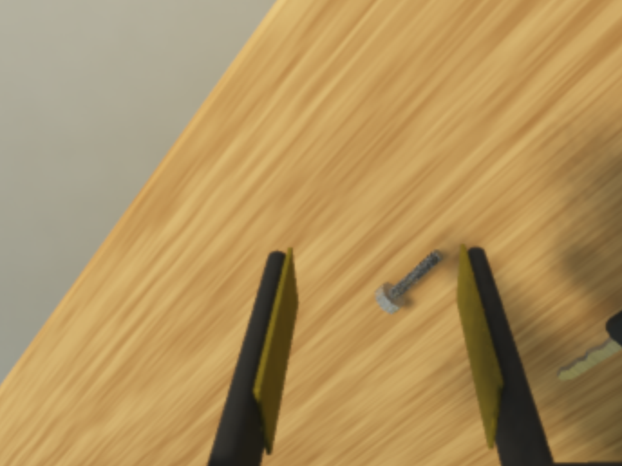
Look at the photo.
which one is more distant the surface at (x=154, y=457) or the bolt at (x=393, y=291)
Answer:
the surface at (x=154, y=457)
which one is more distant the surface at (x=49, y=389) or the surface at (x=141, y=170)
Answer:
the surface at (x=141, y=170)
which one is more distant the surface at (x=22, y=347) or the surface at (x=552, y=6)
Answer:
the surface at (x=22, y=347)
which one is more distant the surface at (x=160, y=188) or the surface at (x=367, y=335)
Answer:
the surface at (x=367, y=335)
